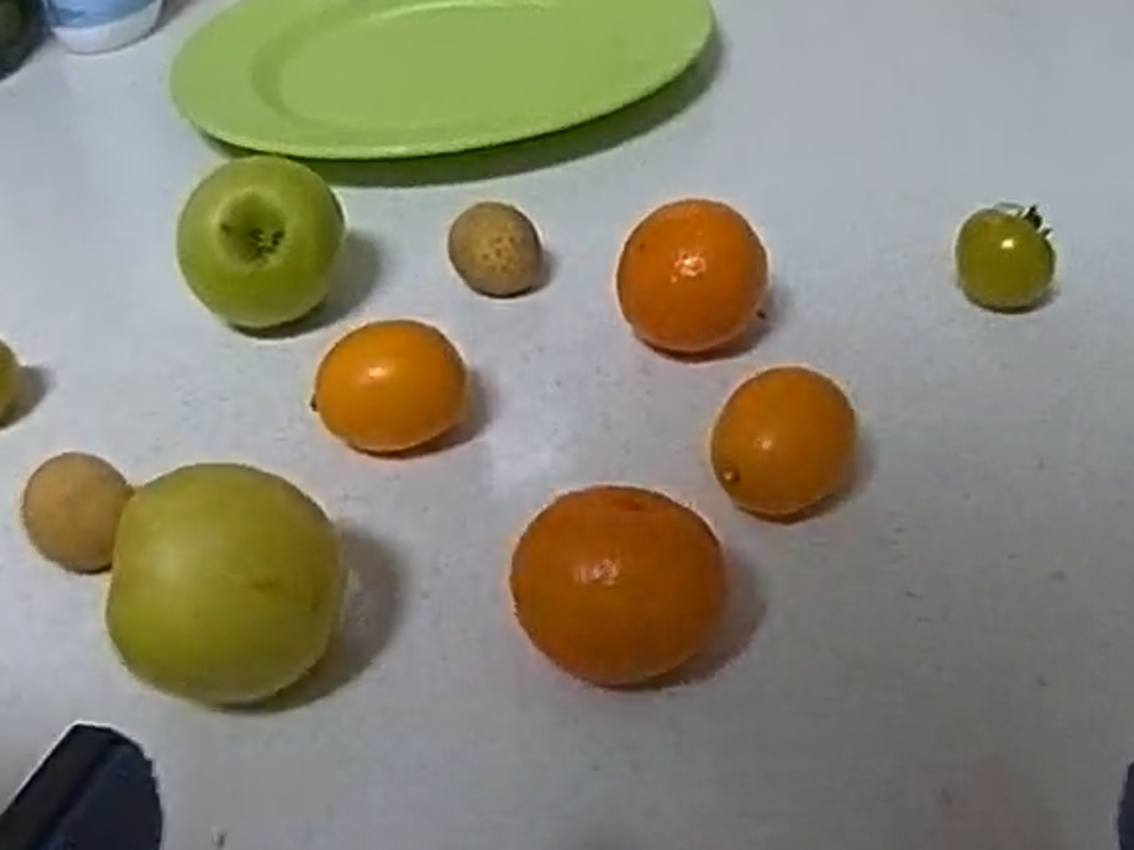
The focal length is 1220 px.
<question>Looking at the gripper camera image, is the orange at (617, 574) narrower than 0.06 meters?
[A] No
[B] Yes</question>
<answer>B</answer>
<question>Which horizontal direction must the green apple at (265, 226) itself travel to be centred in the picture?
[A] right
[B] left</question>
<answer>A</answer>
<question>To get the orange at (617, 574) onto the green plate at (485, 38), is the required image direction down or up?
[A] down
[B] up</question>
<answer>B</answer>
<question>For the orange at (617, 574) to reach the green apple, which vertical direction in the image does it need to move?
[A] up
[B] down</question>
<answer>A</answer>
<question>In the wrist camera image, does the green plate at (485, 38) need to be moved right or left to be at the green apple?
[A] left
[B] right</question>
<answer>A</answer>
